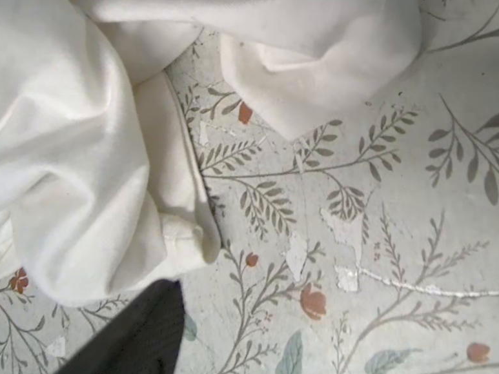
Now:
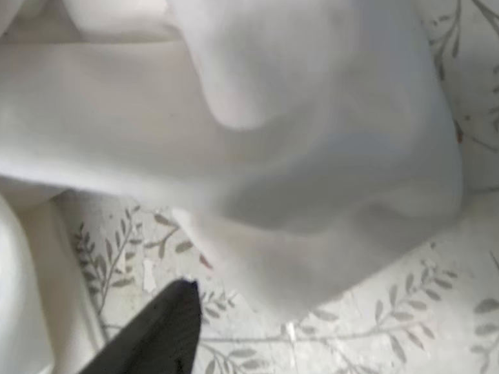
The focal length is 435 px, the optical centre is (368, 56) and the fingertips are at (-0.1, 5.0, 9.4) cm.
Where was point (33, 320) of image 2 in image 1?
[134, 137]
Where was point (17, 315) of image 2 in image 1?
[120, 129]
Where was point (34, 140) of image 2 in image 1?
out of view
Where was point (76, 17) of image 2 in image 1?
out of view
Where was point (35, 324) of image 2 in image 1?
[136, 140]
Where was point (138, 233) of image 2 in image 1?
[196, 103]
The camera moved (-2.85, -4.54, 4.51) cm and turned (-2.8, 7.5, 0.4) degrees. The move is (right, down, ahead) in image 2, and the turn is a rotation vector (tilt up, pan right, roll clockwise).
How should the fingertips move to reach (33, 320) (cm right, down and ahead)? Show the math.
In image 1: (134, 137)
Lens distortion: small
With the camera's turn undone = (134, 137) rotated by (2.8, -7.5, -0.4) degrees = (58, 123)
Disparity in y = 123 - 320 = -197 px
Pixels from centre = 123 - 56 = 67 px
Depth = (focal length * move down - pixels from centre * move ahead) / disparity = (435 * (-4.54) - 67 * 4.51) / (-197) = (-1974.9 - 302.17) / (-197) = -2277.07 / (-197) = 11.6 cm
Right of the camera ≈ -9.0 cm
Down from the camera ≈ 6.7 cm
Offset = (right, down, depth) - fingertips = (-9.0, 6.7, 11.6) - (-0.1, 5.0, 9.4) = (-8.9, 1.7, 2.2) cm
Between the fingers? no
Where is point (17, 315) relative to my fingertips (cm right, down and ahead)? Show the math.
In image 1: (120, 129)
Lens distortion: small
With the camera's turn undone = (120, 129) rotated by (2.8, -7.5, -0.4) degrees = (41, 115)
Disparity in y = 115 - 315 = -200 px
Pixels from centre = 115 - 56 = 59 px
Depth = (focal length * move down - pixels from centre * move ahead) / disparity = (435 * (-4.54) - 59 * 4.51) / (-200) = (-1974.9 - 266.09) / (-200) = -2240.99 / (-200) = 11.2 cm
Right of the camera ≈ -9.1 cm
Down from the camera ≈ 6.3 cm
Offset = (right, down, depth) - fingertips = (-9.1, 6.3, 11.2) - (-0.1, 5.0, 9.4) = (-9.0, 1.3, 1.8) cm
Between the fingers? no
